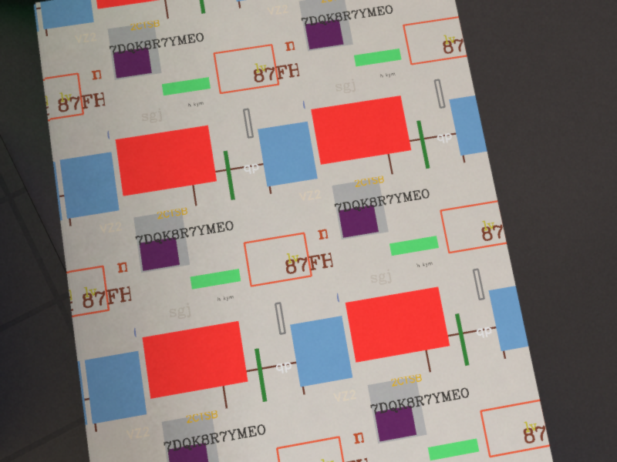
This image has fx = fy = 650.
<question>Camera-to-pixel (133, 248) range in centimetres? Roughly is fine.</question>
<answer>22 centimeters.</answer>
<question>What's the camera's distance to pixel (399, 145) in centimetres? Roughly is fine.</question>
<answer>23 centimeters.</answer>
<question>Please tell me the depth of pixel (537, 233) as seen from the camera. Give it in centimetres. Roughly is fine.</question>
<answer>24 centimeters.</answer>
